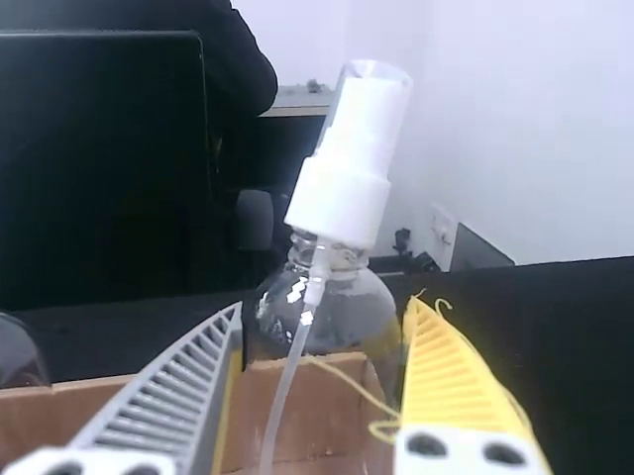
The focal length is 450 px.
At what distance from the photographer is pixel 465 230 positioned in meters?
1.339

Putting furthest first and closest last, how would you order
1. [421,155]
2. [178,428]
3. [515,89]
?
[421,155]
[515,89]
[178,428]

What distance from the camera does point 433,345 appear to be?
108 millimetres

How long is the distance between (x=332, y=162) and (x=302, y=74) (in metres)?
1.511

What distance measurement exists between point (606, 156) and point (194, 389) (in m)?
0.947

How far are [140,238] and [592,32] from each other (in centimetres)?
85.0

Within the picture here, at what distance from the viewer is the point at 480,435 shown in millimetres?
81

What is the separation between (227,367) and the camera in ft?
0.359

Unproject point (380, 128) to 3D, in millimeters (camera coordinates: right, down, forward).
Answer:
(19, -26, 114)

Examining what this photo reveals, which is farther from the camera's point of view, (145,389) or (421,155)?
(421,155)

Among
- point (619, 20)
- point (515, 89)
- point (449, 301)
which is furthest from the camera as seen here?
point (515, 89)

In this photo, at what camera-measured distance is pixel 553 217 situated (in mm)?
985

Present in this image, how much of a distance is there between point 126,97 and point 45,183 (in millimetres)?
119

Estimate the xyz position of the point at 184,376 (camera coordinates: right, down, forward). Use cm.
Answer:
(-2.6, 3.2, 9.8)

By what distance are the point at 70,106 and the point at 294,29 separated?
4.004 feet

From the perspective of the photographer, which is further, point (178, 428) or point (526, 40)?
point (526, 40)

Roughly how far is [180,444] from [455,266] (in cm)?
143.5

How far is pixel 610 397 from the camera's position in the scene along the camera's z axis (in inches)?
9.77

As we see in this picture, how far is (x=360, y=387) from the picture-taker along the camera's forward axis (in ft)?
0.364

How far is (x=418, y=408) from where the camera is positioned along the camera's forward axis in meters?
0.095

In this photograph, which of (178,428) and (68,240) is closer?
(178,428)

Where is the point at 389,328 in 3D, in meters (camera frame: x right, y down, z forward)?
(0.022, 0.024, 0.114)

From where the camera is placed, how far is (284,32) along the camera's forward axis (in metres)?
1.495
